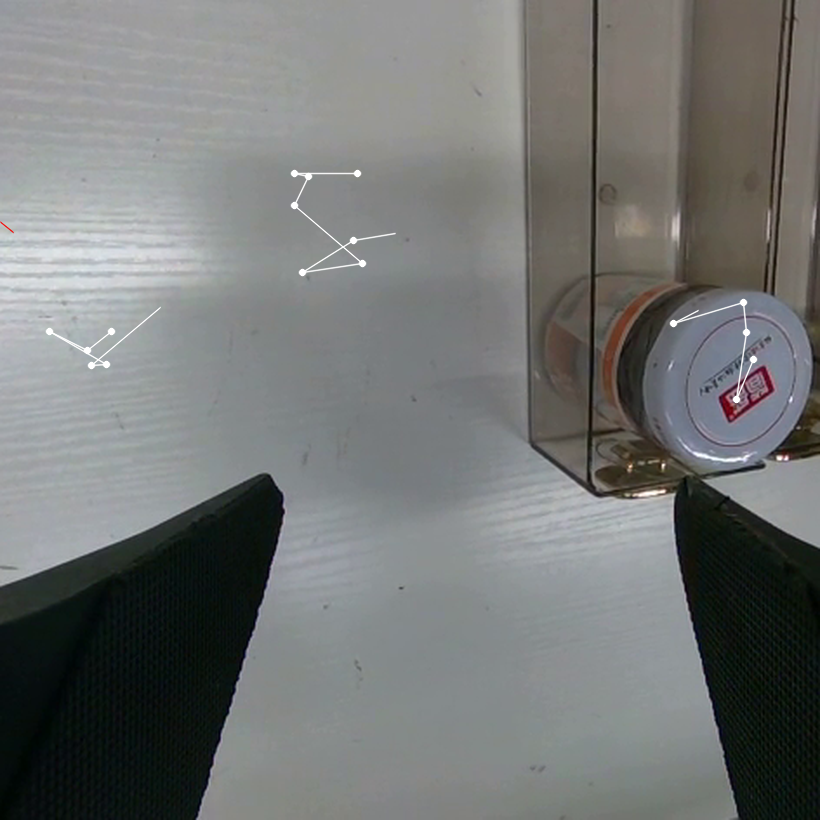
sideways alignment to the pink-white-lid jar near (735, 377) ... 83 millimetres right
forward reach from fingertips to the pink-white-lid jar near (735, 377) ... 70 millimetres
